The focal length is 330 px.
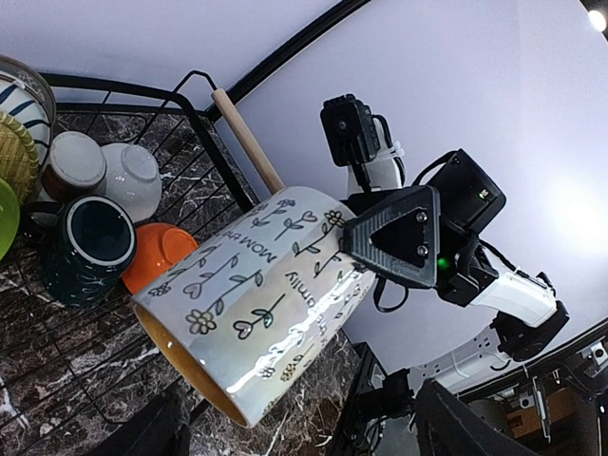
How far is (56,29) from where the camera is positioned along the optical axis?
0.28 meters

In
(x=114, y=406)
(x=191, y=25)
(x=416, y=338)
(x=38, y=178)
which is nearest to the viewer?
(x=38, y=178)

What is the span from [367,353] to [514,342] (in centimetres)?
43.8

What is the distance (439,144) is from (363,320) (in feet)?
1.55

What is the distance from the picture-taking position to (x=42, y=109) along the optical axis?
188 millimetres

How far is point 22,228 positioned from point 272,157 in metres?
0.62

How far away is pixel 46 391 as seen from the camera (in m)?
0.22

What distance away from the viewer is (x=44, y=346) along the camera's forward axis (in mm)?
240

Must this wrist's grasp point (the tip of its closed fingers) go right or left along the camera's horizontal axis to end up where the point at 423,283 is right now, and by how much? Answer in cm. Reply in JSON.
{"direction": "right", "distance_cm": 7.6}

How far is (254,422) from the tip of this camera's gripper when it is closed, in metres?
0.05

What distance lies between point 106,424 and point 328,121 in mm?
356

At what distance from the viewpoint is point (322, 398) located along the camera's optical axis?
55.6 centimetres

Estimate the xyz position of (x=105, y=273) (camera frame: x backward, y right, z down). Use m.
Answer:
(-0.244, -0.162, 0.038)

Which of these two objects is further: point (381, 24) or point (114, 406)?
point (381, 24)

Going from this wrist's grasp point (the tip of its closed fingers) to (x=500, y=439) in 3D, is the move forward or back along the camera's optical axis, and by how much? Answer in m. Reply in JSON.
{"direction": "back", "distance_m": 0.039}

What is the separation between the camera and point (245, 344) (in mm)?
123

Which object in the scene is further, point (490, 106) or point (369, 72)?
point (369, 72)

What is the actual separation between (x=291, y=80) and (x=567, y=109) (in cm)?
66.3

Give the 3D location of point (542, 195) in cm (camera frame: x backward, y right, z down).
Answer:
(-58.5, 55.5, -7.6)

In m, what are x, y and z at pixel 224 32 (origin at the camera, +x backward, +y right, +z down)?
(-0.528, -0.134, -0.368)

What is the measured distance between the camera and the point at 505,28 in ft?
1.72

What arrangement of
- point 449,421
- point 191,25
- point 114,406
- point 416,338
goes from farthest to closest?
point 416,338 > point 191,25 > point 114,406 > point 449,421

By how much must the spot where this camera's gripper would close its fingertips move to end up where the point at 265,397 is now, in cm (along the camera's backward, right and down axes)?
(-3.4, -1.5, 1.8)

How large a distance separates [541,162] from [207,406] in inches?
30.86

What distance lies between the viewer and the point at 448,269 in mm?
302

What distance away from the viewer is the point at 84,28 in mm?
313

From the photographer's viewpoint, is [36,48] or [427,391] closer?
[427,391]
